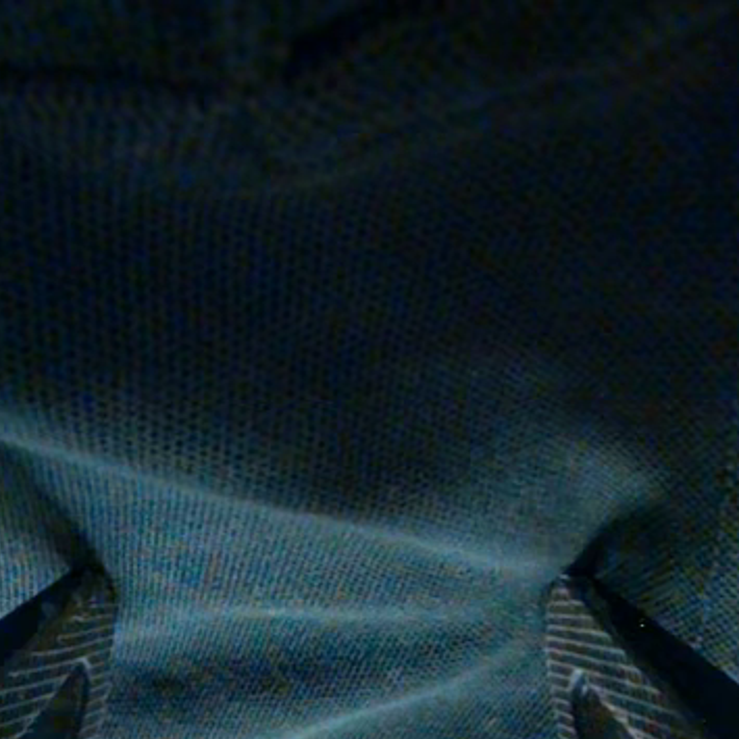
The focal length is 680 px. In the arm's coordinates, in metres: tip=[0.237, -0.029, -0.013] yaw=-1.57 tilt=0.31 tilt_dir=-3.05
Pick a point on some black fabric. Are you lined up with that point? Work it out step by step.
Black fabric: pixel (317, 302)
Spot straight below the gripper: (329, 595)
Error right in the picture ~ -0.001 m
Error up in the picture ~ 0.048 m
Picture right, in the arm's axes = (cos(yaw), sin(yaw)) = (cos(-1.57), sin(-1.57)) = (0.001, -1.000)
Picture up, in the arm's axes = (-sin(yaw), cos(yaw)) = (1.000, 0.001)
Move = error right * picture right + error up * picture up = -0.001 * (0.001, -1.000) + 0.048 * (1.000, 0.001) = (0.048, 0.001) m
New position = tip + move = (0.237, -0.029) + (0.048, 0.001) = (0.285, -0.028) m
Length of the move = sqrt(0.048**2 + 0.001**2) = 0.048 m
Lined up (within 0.02 m)? 0.048 >= 0.02, so no
